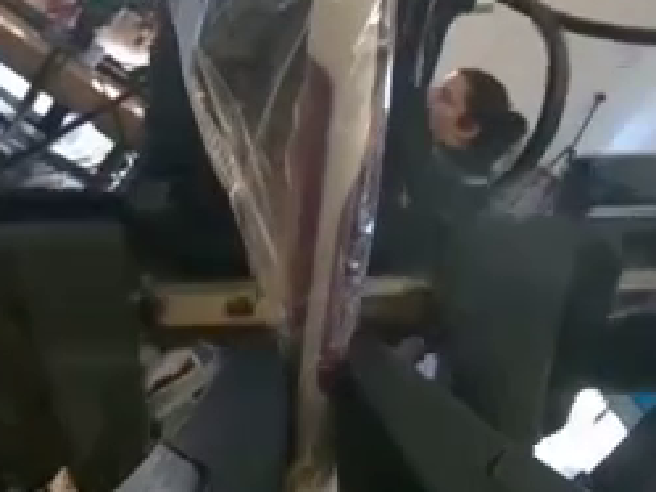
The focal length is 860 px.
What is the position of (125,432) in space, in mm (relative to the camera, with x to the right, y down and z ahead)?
(-36, 33, 147)

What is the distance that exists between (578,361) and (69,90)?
1.622 m

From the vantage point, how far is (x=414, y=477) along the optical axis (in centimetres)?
7.0

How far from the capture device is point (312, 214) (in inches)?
3.82

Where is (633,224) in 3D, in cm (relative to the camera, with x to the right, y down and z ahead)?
(5.8, -0.4, 17.1)

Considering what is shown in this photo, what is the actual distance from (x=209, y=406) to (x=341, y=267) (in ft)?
0.081

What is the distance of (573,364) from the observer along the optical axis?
0.586 feet

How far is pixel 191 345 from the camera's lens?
0.173m

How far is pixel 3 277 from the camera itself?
0.150m

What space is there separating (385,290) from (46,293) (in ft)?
0.222

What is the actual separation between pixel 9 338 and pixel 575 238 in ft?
0.354

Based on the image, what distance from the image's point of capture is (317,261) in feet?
0.321

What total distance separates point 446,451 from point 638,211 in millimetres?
109

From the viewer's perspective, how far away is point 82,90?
1666 mm

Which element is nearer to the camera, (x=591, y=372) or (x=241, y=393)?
(x=241, y=393)

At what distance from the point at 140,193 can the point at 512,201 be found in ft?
0.243

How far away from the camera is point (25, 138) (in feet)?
9.106

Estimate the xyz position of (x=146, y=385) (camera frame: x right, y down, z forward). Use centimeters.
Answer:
(-3.4, 2.6, 15.6)

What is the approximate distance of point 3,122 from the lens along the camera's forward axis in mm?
2756
